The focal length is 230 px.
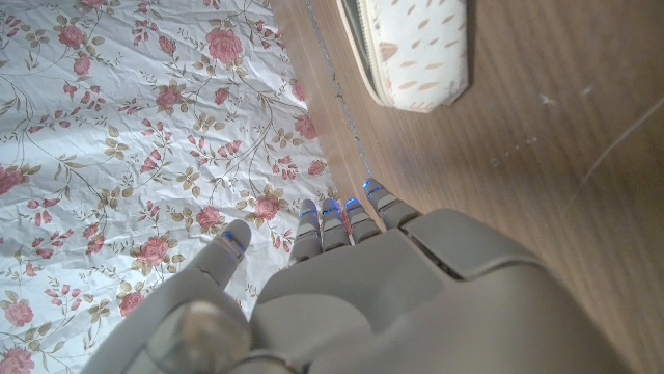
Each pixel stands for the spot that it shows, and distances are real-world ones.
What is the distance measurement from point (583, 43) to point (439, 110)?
74 mm

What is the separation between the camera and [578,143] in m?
0.088

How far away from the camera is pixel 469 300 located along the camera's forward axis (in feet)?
0.165

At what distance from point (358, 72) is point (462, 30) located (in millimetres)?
144

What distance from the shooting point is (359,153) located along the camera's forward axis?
1.057ft

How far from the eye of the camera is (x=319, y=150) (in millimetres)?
565

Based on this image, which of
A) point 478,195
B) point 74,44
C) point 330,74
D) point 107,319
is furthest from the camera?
point 74,44

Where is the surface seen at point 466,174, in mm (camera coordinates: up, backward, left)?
(11, -146, -88)

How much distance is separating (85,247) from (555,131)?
69.1 centimetres

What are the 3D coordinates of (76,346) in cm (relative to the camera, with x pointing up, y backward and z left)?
(-27.0, -44.5, 47.9)

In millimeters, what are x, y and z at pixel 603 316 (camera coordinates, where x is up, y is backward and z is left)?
(-49, -100, -118)

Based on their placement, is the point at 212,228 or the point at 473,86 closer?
the point at 473,86

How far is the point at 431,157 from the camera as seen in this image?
0.570 ft

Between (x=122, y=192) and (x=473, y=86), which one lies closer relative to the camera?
(x=473, y=86)

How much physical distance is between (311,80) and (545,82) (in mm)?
397

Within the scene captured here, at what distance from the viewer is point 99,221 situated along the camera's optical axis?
47.6 centimetres

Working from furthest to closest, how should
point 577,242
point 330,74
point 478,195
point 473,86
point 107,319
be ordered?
point 107,319 > point 330,74 > point 478,195 > point 473,86 > point 577,242

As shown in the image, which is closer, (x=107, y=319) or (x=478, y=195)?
(x=478, y=195)

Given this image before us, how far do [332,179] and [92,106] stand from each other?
0.557m

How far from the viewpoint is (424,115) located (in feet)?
0.539

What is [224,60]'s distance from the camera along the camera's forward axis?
564mm

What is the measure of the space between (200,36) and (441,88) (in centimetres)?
64.2

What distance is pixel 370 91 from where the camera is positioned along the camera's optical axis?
6.11 inches
